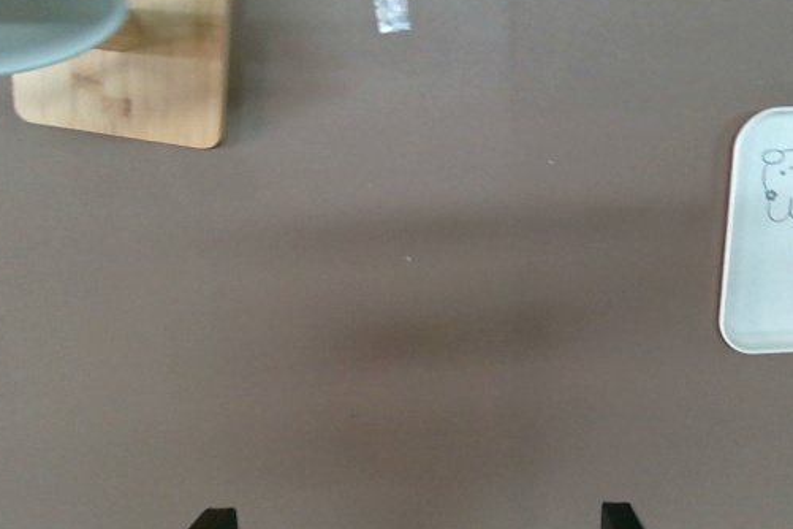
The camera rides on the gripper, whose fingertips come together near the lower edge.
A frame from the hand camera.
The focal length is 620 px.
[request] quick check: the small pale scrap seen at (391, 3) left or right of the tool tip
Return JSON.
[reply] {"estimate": "left"}
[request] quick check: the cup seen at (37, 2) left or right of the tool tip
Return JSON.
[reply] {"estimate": "left"}
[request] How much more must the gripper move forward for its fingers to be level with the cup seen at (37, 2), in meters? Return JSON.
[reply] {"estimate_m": 0.123}
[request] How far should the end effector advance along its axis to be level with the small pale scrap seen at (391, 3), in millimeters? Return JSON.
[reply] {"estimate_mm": 334}
